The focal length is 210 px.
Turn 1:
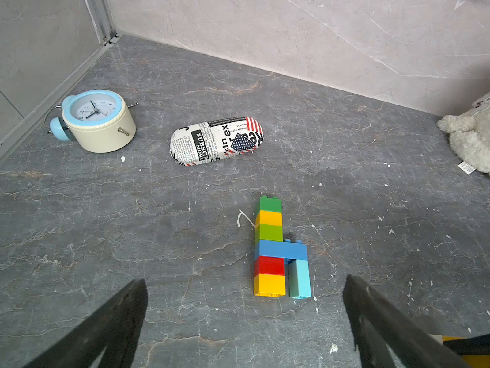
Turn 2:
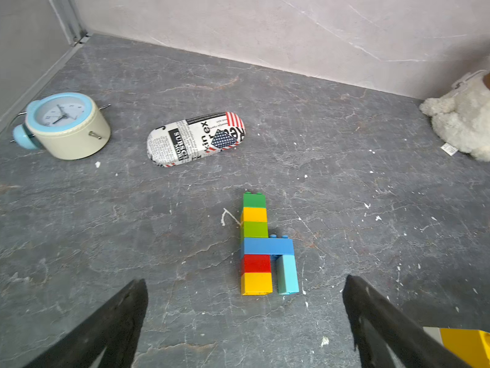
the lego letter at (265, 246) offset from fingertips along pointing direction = 5.1 inches
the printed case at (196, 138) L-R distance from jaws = Left by 3.0 inches
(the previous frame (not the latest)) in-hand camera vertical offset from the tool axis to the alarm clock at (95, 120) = Up by 0.9 inches
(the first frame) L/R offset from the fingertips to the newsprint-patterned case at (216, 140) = Left by 1.8 inches
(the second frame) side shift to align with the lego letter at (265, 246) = Right by 1.0 inches
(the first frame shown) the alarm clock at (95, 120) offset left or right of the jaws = Left by 8.2 inches
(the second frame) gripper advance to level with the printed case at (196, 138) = 9.7 inches
